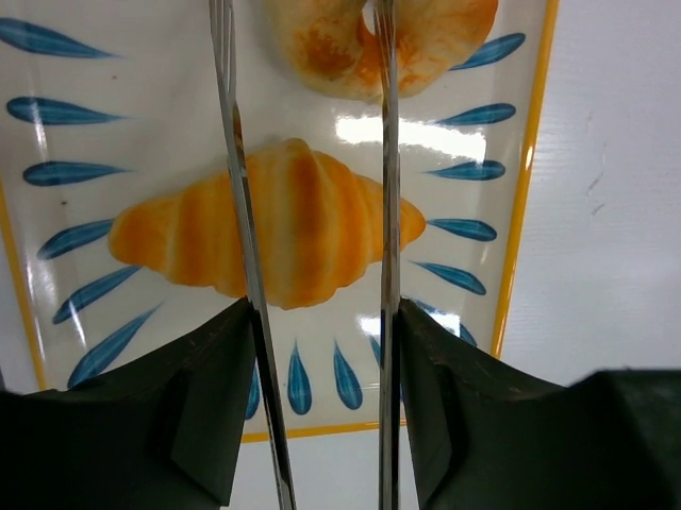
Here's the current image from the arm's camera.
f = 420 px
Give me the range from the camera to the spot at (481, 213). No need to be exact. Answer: 25 cm
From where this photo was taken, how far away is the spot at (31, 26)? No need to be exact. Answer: 18 cm
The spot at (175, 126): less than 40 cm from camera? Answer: Yes
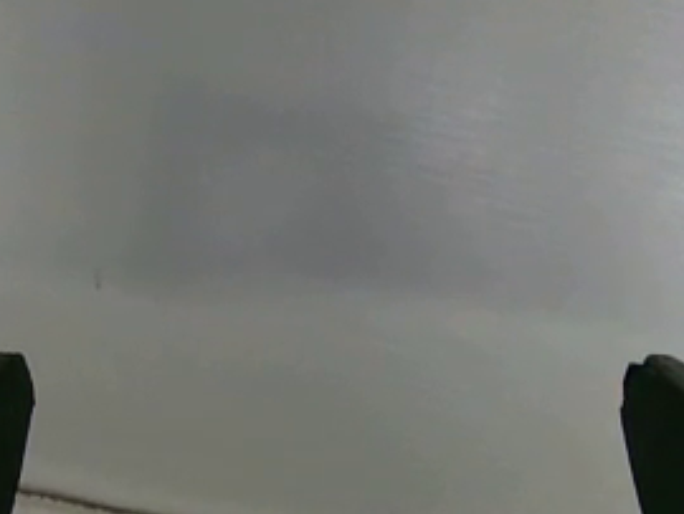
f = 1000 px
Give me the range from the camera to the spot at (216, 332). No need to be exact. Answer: 28 cm
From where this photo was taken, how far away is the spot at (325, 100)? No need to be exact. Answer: 24 cm
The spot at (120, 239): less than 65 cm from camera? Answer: Yes
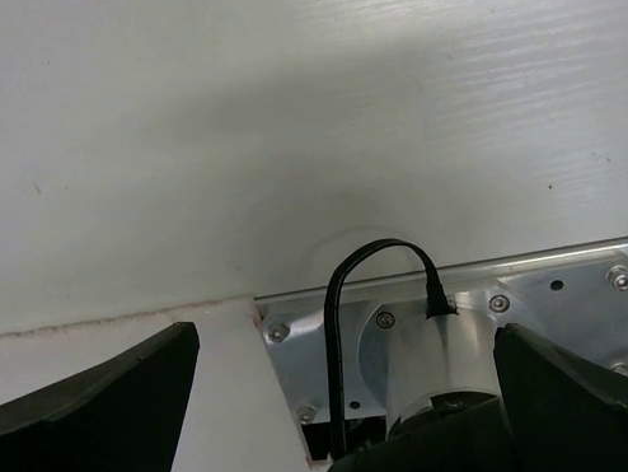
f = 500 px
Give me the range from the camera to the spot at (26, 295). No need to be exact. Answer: 31 cm
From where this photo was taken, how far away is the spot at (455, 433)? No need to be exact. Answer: 15 cm
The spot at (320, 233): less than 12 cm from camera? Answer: No
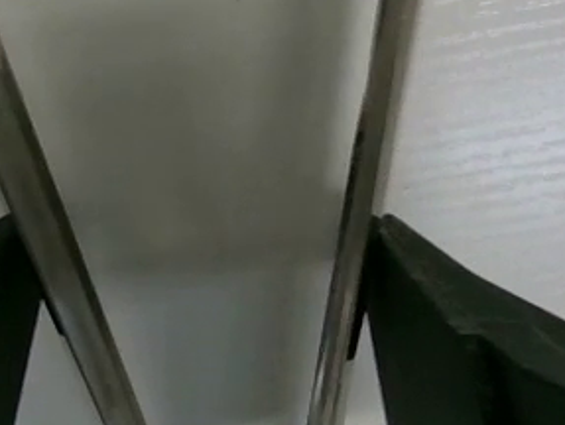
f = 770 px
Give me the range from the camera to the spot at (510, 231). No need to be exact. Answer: 16 cm
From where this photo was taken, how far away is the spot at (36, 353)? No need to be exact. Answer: 16 cm
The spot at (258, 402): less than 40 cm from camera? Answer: Yes
